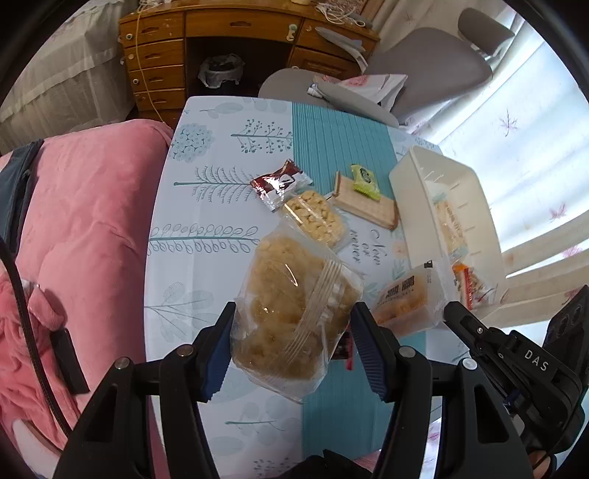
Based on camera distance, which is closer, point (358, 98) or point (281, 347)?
point (281, 347)

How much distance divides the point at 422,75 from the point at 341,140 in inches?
17.83

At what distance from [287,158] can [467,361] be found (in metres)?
0.362

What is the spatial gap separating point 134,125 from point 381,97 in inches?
27.34

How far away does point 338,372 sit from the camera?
0.283 m

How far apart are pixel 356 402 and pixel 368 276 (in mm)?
198

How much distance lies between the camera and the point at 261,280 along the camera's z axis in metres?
0.109

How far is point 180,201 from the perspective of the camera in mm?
292

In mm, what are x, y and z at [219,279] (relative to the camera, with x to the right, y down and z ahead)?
(-95, 37, 279)

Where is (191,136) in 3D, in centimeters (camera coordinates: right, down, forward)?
(-17.2, -19.2, 32.3)

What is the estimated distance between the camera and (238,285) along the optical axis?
11.17 inches

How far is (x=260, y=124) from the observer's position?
0.363 m

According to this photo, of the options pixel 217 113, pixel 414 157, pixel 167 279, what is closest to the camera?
pixel 167 279

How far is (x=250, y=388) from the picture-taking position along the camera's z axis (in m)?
0.249

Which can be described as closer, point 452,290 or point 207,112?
point 452,290

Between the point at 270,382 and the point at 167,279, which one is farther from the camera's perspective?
the point at 167,279

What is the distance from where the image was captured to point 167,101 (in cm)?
91.9

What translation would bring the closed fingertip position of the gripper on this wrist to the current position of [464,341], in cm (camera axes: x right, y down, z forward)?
(14.7, 4.4, 1.2)

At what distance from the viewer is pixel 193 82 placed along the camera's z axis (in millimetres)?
922

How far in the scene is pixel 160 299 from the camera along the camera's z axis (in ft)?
0.826

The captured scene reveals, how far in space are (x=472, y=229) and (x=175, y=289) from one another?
60.7cm

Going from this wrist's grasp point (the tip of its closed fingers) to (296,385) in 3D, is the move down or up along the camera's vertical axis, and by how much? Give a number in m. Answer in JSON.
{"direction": "down", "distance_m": 0.034}

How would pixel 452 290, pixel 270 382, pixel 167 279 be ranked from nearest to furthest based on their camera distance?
pixel 270 382 < pixel 452 290 < pixel 167 279

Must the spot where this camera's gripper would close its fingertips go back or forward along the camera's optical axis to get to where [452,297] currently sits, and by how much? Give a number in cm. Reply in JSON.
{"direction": "forward", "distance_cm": 3.7}

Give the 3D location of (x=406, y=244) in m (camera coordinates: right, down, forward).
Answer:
(0.203, -0.010, 0.371)

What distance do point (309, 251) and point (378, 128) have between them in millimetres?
476

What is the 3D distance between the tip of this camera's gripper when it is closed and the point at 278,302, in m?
0.028
